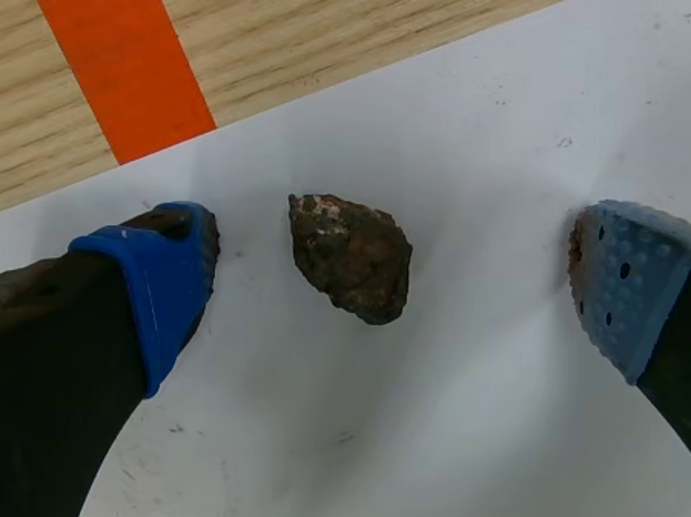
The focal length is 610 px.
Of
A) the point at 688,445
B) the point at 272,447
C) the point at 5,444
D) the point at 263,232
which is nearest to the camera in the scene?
the point at 5,444

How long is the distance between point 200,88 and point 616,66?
0.075m

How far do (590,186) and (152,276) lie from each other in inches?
3.25

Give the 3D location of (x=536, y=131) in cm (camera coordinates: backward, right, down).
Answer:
(-11.2, 3.6, -2.4)

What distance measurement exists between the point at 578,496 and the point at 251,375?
8.5 cm

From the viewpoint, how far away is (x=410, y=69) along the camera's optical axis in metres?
0.107

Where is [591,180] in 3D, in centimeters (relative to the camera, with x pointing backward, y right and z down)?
(-11.6, 4.7, -1.5)

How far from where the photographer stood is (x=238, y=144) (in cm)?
11.2

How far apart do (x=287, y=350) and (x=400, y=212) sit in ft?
0.127

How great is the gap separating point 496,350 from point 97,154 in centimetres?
9.0

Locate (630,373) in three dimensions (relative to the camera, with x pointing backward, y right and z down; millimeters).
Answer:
(-105, 49, 20)

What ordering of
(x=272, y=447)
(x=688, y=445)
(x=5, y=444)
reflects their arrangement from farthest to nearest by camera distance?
1. (x=272, y=447)
2. (x=688, y=445)
3. (x=5, y=444)

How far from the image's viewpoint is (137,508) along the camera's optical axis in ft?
0.483

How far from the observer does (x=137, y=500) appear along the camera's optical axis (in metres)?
0.146

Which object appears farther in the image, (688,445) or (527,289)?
(527,289)

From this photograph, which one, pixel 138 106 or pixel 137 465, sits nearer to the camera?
pixel 138 106

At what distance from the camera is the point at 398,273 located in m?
0.104

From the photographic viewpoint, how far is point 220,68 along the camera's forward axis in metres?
0.106

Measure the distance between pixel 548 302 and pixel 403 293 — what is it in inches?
1.42

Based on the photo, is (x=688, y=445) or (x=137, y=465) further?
(x=137, y=465)

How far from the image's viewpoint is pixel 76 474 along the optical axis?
8.9cm

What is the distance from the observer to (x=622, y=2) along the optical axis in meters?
0.103

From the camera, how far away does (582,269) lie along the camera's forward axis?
0.386ft
